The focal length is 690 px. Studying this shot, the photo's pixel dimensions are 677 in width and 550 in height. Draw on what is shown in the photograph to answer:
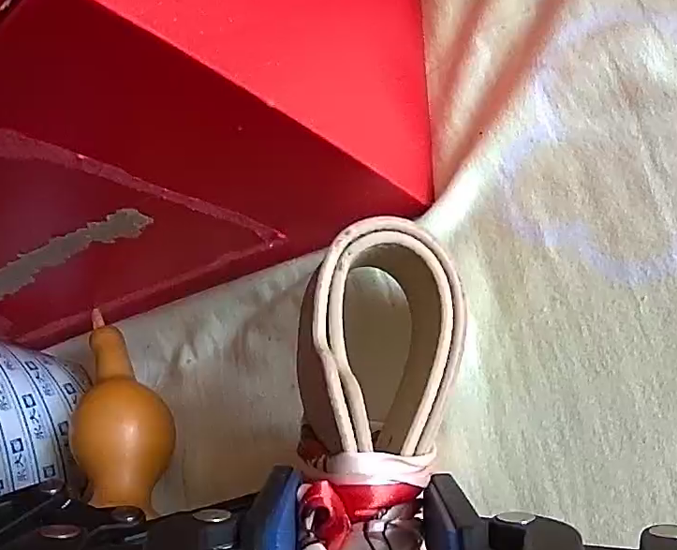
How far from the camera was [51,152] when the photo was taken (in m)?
0.172

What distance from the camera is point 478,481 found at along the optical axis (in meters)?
0.170

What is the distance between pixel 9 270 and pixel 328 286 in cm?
16.0

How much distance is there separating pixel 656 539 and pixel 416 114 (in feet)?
0.517

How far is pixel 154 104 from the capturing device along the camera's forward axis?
0.157m

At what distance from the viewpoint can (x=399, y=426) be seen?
14.0 cm

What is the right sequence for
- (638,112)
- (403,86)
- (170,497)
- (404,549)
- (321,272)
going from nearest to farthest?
(404,549) → (321,272) → (638,112) → (403,86) → (170,497)

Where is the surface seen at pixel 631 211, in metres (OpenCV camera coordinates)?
(0.074, -0.017, 0.166)

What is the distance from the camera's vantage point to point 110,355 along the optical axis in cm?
26.3

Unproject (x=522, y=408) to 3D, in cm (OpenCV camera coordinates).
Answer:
(4.6, 3.3, 17.0)

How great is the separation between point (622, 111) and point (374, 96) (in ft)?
0.230

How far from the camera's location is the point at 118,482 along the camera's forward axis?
0.229 m

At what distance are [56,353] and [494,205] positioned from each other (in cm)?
24.4

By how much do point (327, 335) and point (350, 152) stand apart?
60mm

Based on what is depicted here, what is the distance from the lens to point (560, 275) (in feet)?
0.572

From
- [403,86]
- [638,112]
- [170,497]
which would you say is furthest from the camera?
[170,497]

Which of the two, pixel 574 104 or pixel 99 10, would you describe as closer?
pixel 99 10

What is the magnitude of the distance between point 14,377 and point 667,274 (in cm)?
25.0

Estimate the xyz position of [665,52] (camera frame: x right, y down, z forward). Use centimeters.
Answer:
(8.9, -6.2, 17.0)

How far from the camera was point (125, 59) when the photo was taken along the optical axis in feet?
0.462

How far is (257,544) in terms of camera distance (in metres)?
0.094

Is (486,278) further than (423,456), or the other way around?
(486,278)
